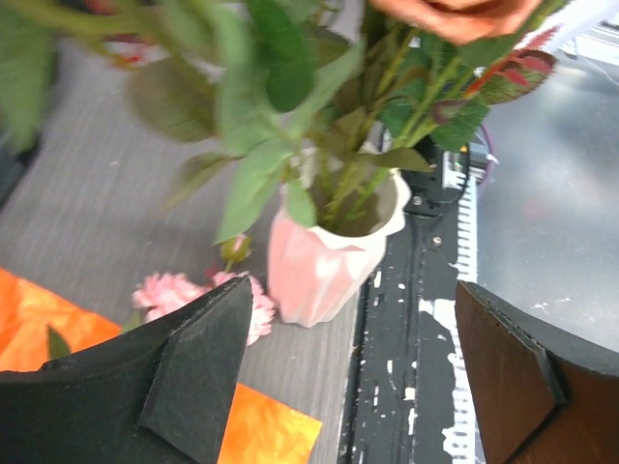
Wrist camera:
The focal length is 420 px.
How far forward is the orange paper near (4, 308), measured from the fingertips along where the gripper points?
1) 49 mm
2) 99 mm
2) 99 mm

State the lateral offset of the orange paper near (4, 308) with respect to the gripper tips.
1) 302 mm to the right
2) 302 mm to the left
2) 302 mm to the left

